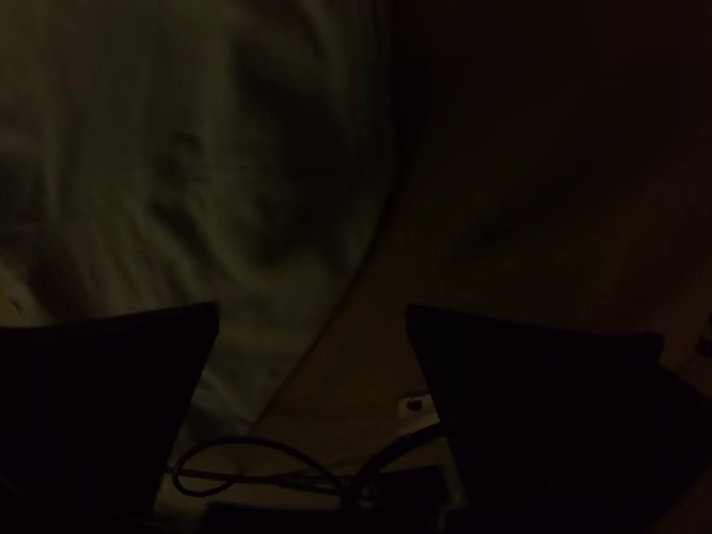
sensor-to-t-shirt @ 138,198 distance:
4.2 in.
line length the t-shirt @ 138,198 to point 458,289:
5.2 in.
point 360,150 depth (from camera):
4.0 in.
point 271,158 camera range:
4.0 in.
point 572,248 distance from lens:
5.1 in.
point-to-point distance point 572,248–point 186,126:
6.4 in.
